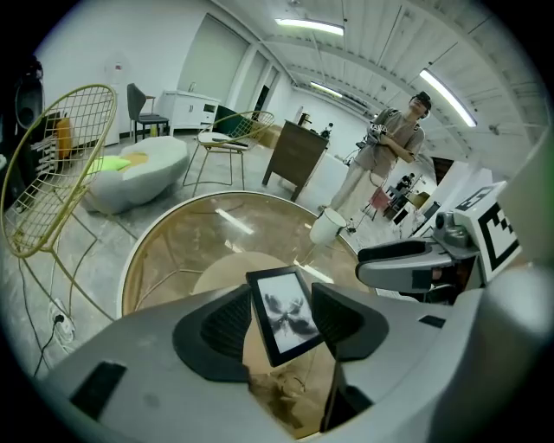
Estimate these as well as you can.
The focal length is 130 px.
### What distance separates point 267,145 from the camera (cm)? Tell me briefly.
About 328.5 cm.

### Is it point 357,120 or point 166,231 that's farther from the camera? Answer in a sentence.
Point 357,120, it's more distant.

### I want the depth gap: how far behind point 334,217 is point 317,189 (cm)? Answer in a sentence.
Point 317,189 sits 179.8 cm further back.

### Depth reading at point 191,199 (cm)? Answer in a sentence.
That's 29.3 cm.

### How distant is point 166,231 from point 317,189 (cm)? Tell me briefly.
~216.2 cm

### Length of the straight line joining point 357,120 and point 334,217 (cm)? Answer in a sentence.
The distance is about 533.1 cm.

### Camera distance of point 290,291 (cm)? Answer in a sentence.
The depth is 21.5 cm.

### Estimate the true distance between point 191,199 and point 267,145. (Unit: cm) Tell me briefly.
362.5 cm

